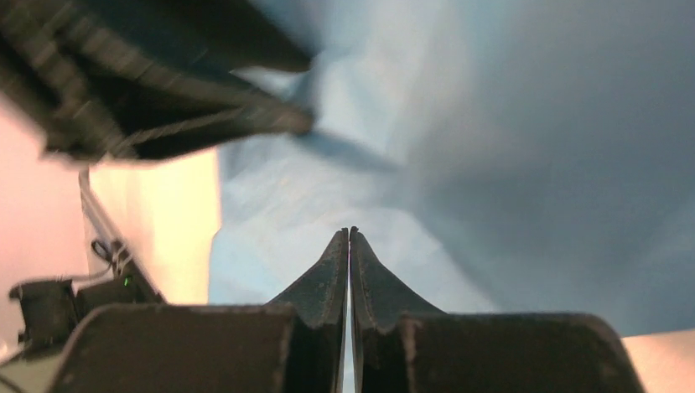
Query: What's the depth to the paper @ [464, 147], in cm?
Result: Roughly 14.3 cm from the viewpoint.
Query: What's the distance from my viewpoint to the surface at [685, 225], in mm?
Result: It's about 102 mm away.
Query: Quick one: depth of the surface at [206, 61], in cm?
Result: That's 12.0 cm.
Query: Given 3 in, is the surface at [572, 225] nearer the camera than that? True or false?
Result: False.
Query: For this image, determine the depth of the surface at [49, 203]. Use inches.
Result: Looks like 25.8 in.
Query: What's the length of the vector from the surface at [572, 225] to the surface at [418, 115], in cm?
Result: Close to 7.2 cm.
